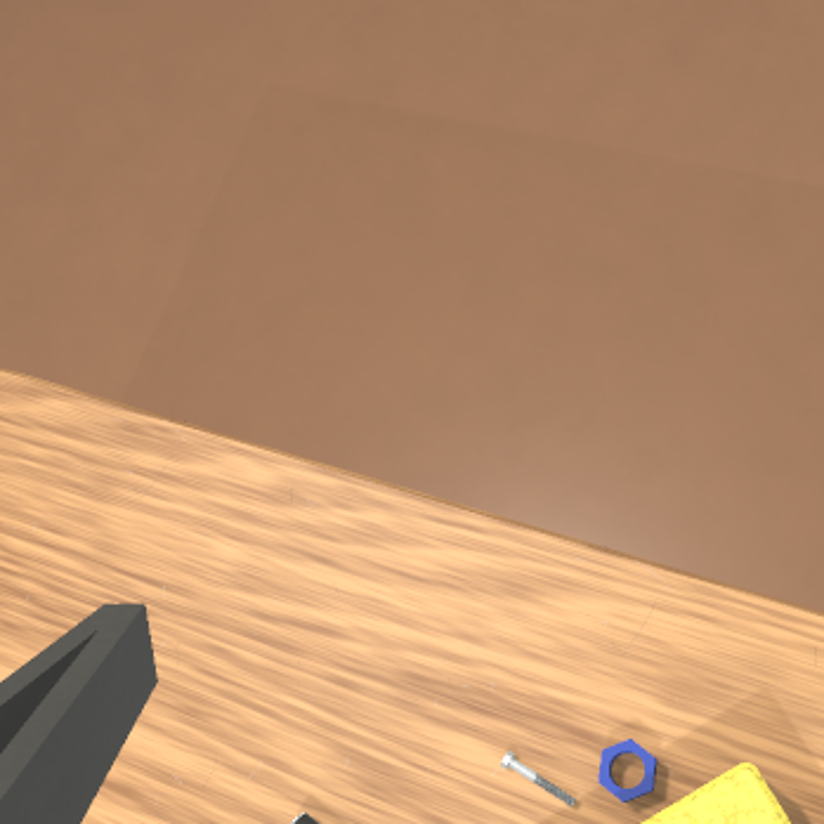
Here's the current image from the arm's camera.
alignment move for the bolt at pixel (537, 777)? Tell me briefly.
Approximately 0.2 inches right and 5.8 inches down.
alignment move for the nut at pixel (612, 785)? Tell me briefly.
Approximately 1.0 inches right and 5.6 inches down.
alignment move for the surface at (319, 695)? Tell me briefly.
Approximately 2.7 inches left and 5.4 inches down.
